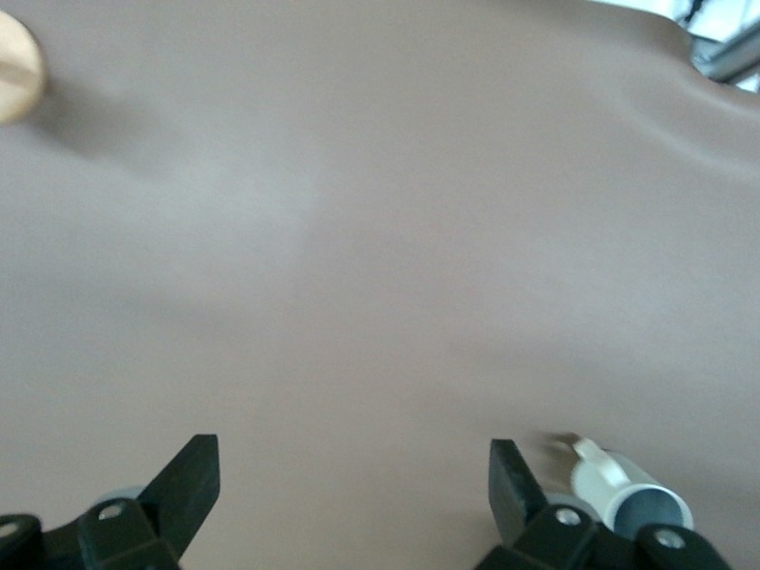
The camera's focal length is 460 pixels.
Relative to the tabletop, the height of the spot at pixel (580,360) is 0.0 cm.
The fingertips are 38.4 cm off the tabletop.
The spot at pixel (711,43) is 2.0 cm above the tabletop.
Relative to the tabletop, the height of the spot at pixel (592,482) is 5.0 cm.
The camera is 54.5 cm above the tabletop.
